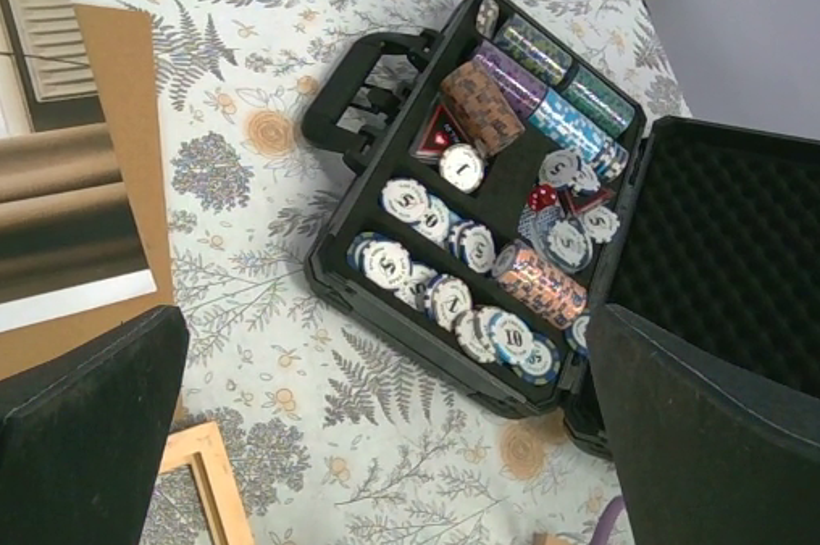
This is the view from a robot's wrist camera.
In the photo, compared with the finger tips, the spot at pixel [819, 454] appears lower.
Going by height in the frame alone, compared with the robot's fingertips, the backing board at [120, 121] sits higher.
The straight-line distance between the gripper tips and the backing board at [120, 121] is 397 mm.
